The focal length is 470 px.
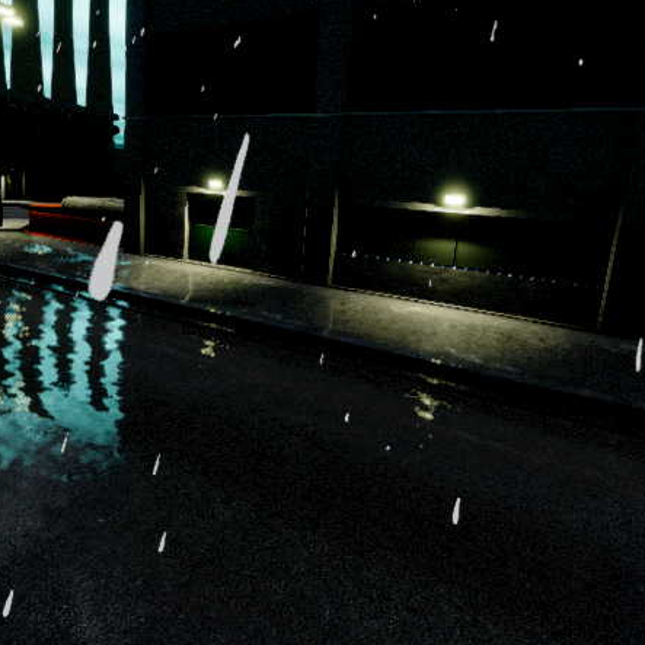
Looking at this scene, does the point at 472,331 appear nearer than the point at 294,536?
No

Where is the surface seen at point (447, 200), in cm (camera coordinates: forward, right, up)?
(1242, 334, 333)

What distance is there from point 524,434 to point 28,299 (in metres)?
10.4

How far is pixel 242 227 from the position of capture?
1569 cm

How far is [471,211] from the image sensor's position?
12319 millimetres

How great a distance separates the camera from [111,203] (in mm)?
19718

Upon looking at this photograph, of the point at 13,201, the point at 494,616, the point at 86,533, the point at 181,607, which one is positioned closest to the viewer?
the point at 181,607

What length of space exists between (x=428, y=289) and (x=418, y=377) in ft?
19.6

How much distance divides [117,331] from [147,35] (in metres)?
12.7

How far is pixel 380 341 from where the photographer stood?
34.2ft

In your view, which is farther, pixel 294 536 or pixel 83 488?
pixel 83 488

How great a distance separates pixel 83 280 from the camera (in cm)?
1151

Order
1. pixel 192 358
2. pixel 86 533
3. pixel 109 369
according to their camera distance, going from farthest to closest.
pixel 192 358 → pixel 109 369 → pixel 86 533

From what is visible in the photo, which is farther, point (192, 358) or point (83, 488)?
point (192, 358)

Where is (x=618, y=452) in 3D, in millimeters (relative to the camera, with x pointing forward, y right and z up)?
(6144, 3610, -1540)

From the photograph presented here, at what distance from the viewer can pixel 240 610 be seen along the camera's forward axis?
335cm

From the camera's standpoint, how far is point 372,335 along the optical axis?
425 inches

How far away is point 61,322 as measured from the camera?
29.4 ft

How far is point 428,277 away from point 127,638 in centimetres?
1142

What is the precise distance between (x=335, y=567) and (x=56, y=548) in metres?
2.16

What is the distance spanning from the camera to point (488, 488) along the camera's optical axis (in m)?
5.08

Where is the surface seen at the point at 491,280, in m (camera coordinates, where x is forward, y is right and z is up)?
(12.49, 4.42, 1.18)

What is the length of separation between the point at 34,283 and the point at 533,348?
1215 cm
